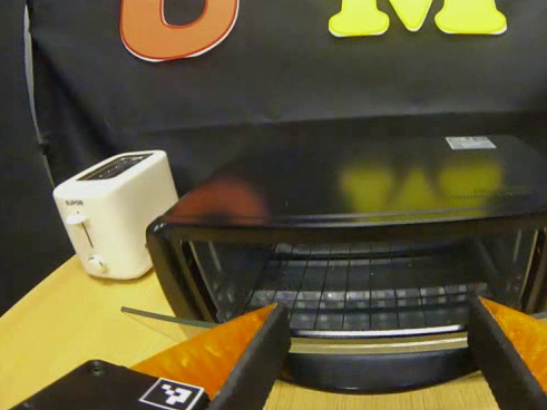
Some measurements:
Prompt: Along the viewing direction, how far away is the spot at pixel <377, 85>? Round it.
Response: 22 in

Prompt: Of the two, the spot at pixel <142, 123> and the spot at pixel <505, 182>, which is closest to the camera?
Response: the spot at pixel <505, 182>

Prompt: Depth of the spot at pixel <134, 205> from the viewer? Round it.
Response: 19 in

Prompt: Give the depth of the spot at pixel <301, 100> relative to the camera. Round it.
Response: 24 in

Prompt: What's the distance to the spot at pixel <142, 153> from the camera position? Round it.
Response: 23 in

